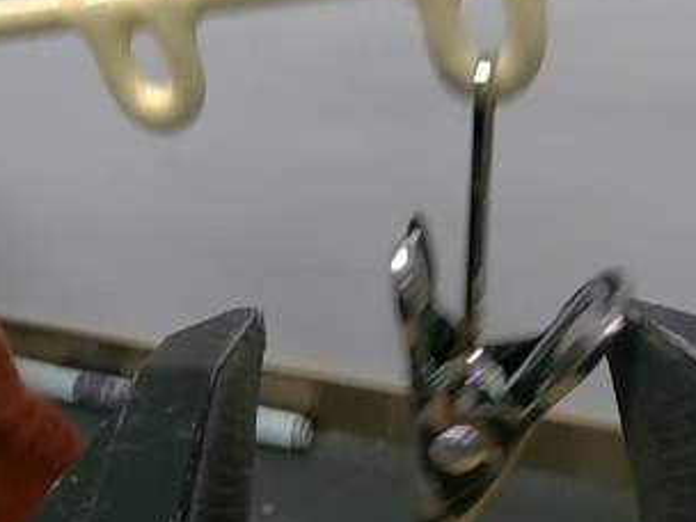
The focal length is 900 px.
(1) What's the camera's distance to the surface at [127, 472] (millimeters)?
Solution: 71 mm
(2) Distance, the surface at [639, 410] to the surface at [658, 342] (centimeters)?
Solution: 0.9 cm
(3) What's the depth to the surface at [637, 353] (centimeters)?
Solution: 9.3 cm
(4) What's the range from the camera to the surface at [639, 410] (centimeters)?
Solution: 9.4 cm
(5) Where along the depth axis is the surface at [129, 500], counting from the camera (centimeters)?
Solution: 6.8 cm
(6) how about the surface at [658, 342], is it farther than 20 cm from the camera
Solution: no
